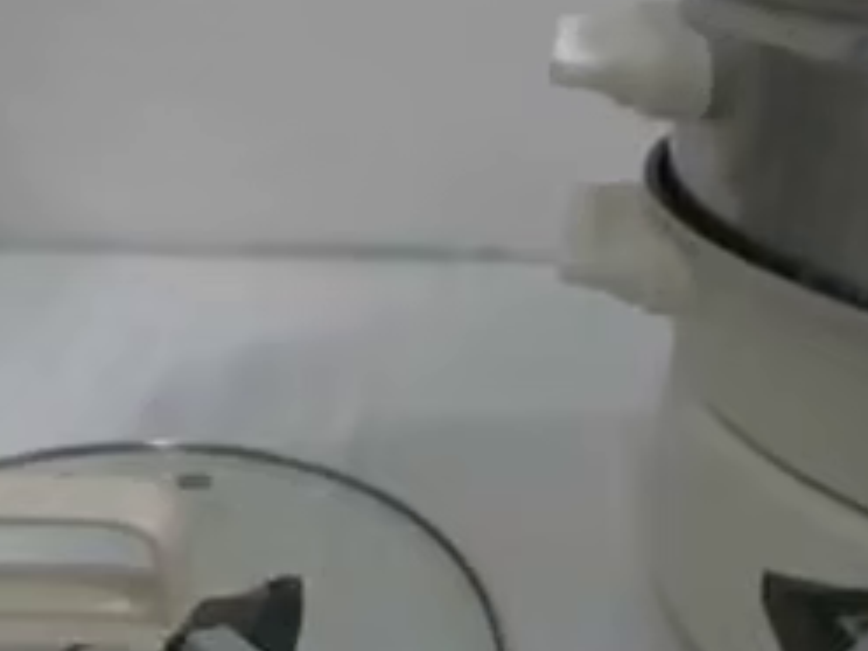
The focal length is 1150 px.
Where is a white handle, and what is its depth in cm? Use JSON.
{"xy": [624, 54], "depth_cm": 32.6}
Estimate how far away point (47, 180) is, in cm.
72.1
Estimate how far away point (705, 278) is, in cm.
33.0
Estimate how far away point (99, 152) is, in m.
0.713
